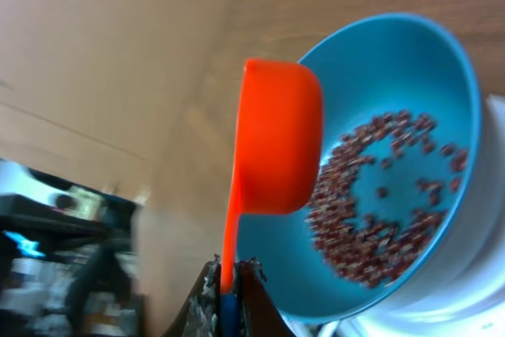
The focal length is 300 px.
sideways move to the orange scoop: Right 1.3 cm.
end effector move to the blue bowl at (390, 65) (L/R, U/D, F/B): Right 9.3 cm / up 5.1 cm / forward 12.2 cm.
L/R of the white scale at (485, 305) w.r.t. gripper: Right.
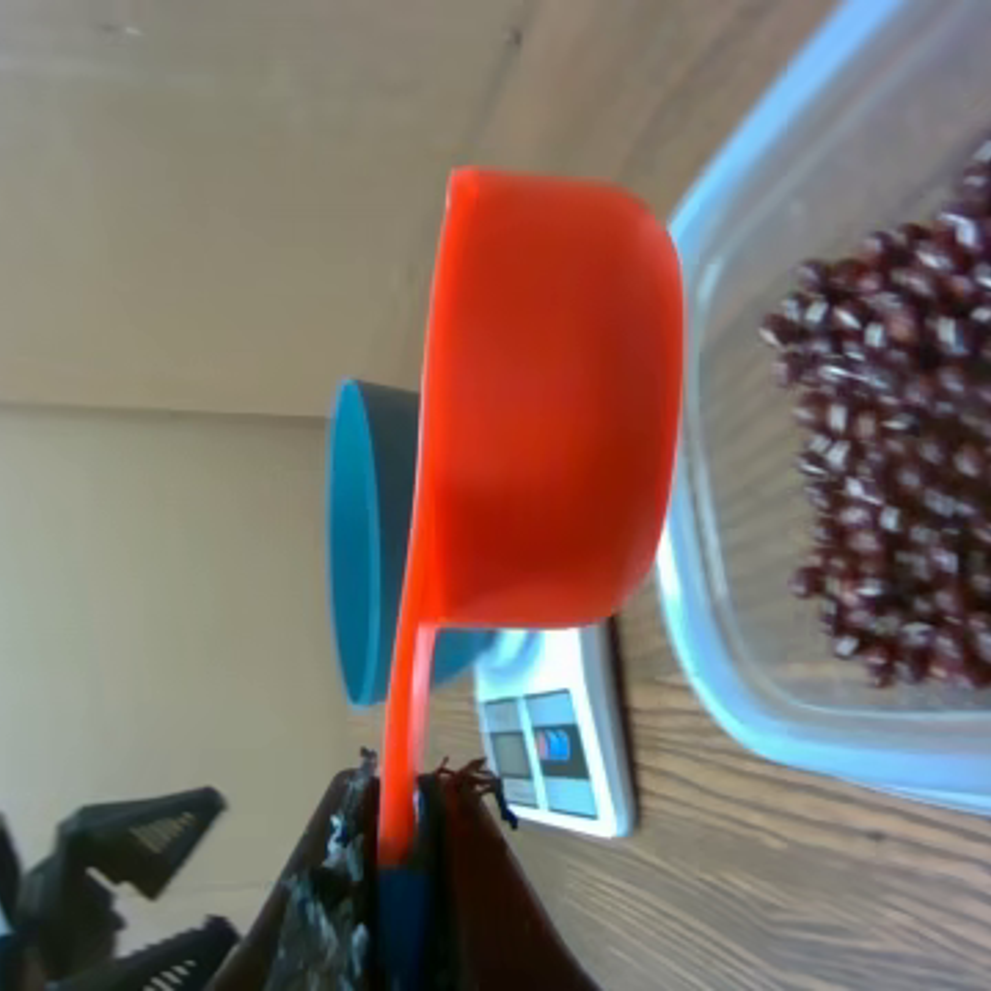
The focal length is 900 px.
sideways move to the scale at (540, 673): Right 5.1 cm.
